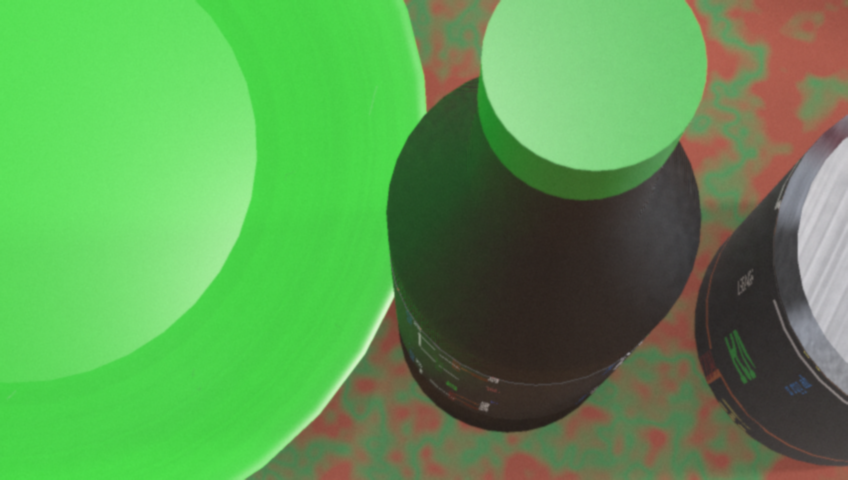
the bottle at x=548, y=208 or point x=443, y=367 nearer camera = The bottle at x=548, y=208.
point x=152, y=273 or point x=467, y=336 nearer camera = Point x=467, y=336.
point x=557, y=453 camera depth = 17.0in.
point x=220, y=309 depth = 17.0in.
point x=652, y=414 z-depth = 17.0in.
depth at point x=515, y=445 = 17.0in.
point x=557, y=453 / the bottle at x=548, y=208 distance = 8.1in.
